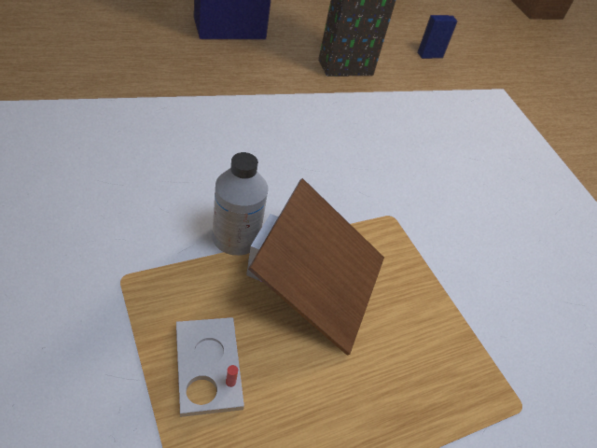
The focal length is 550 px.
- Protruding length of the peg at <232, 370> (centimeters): 2.7 cm
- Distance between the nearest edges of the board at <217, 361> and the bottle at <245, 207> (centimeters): 9.6 cm
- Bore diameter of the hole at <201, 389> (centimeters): 3.1 cm
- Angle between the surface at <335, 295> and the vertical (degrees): 58°
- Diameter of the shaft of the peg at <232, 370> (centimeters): 1.1 cm
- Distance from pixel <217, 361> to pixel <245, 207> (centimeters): 17.2 cm
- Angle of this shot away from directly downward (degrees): 43°
